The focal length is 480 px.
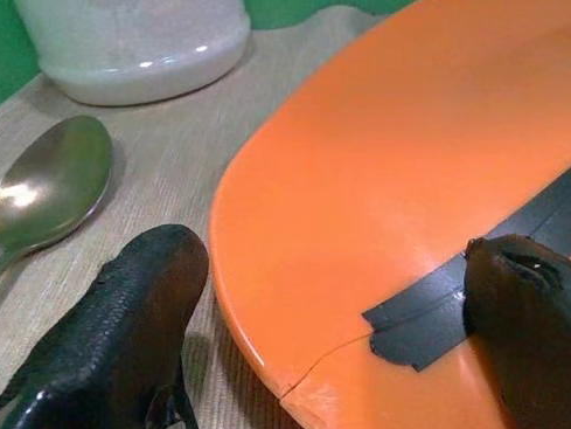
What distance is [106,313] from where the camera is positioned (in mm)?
68

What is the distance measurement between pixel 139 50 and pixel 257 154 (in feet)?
0.365

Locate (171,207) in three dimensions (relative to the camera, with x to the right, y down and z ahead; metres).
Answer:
(-0.039, -0.002, 0.162)

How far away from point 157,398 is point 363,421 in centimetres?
3.7

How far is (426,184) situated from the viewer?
0.135 metres

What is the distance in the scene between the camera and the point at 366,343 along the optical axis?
0.100 meters

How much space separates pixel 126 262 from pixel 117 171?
0.371 feet

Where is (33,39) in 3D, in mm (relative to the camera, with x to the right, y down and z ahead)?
(-122, -85, 232)

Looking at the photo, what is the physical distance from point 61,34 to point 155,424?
0.198 metres

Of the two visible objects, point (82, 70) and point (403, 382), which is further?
point (82, 70)

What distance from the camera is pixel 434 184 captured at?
0.443ft

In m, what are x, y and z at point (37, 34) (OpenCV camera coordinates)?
(-0.116, -0.084, 0.225)

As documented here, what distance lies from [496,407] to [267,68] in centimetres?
19.6

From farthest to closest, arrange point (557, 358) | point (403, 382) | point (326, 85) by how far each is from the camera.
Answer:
point (326, 85) > point (403, 382) > point (557, 358)

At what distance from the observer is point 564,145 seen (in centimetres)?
13.5

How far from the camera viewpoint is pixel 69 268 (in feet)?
0.473

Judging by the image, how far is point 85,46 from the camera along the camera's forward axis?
0.214 m

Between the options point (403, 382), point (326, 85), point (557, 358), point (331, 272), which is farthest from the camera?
point (326, 85)

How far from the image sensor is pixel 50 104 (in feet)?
0.765

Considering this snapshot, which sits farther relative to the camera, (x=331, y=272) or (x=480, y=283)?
(x=331, y=272)

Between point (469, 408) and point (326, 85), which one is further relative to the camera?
point (326, 85)

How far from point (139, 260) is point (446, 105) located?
0.113 meters

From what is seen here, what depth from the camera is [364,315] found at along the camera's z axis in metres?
0.106
